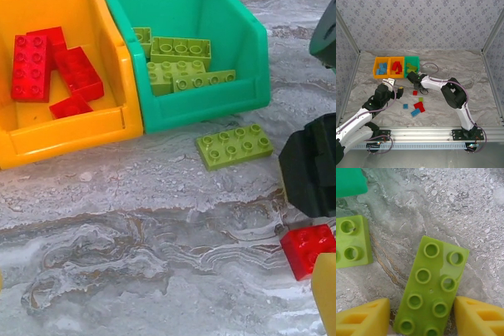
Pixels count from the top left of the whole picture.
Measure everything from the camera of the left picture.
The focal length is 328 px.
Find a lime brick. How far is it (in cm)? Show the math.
Location: (234, 146)
Edges: (200, 155), (266, 138)
Size in the image = √((266 - 200)² + (155 - 138)²) = 68 px
True size ≈ 6.3 cm
Distance = focal length × true size / size in the image = 328 × 6.3 / 68 = 30.4 cm
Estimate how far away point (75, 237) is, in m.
0.254
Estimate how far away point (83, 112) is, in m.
0.301
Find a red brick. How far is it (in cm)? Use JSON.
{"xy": [309, 248], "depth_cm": 23.1}
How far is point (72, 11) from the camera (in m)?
0.350
